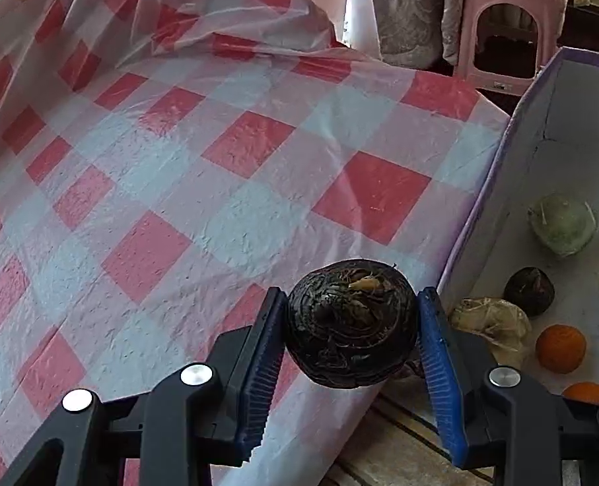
Input: how far away is point (x=70, y=191) from point (x=402, y=121)
(A) 65 mm (B) 107 mm (C) 178 mm (D) 294 mm
Output: D
Input: Distance of point (x=118, y=248) from camera < 200 mm?
(A) No (B) Yes
Output: A
Input: How far is point (x=368, y=378) from me, looking through this camera?
(A) 111 mm (B) 70 mm
Output: A
